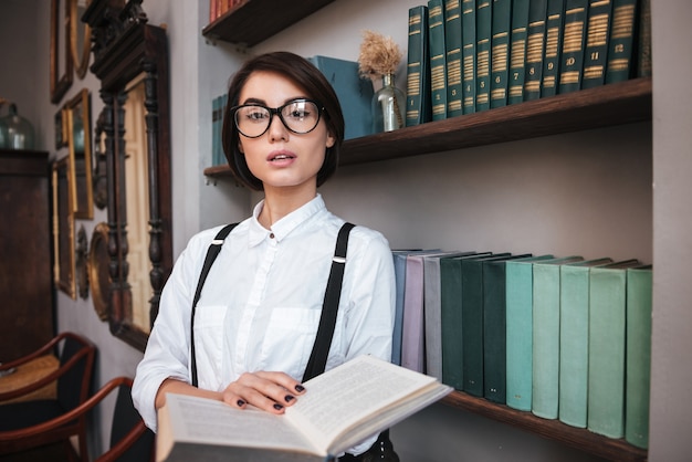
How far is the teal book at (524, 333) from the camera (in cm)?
81.2
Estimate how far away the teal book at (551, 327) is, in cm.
78.2
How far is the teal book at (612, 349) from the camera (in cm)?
70.4
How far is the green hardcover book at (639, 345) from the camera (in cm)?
67.4
